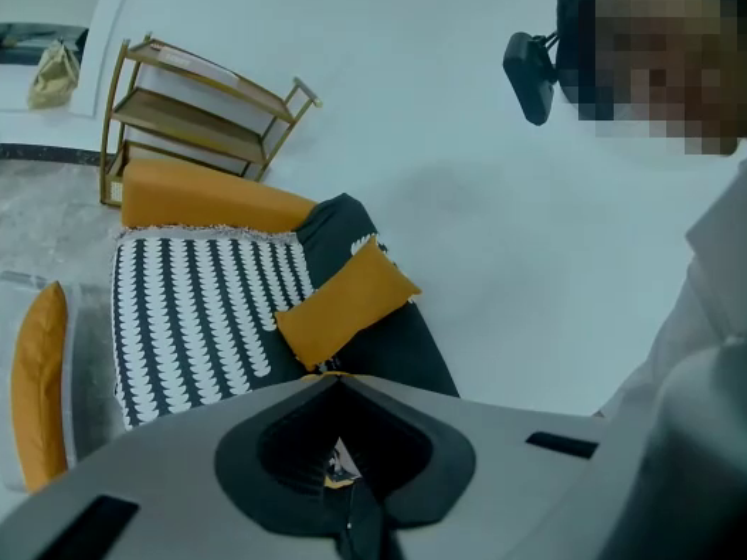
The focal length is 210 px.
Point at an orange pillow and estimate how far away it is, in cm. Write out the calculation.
Position in the image: (369, 288)
Opposite edges: (291, 347), (394, 266)
Size in the image = sqrt((394 - 291)**2 + (347 - 266)**2) = 131 px
Actual size ~ 34.8 cm
Distance = focal length * actual size / size in the image = 210 * 34.8 / 131 = 55.8 cm
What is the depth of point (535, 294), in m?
0.46
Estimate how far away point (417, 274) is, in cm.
67.5
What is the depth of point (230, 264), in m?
0.56
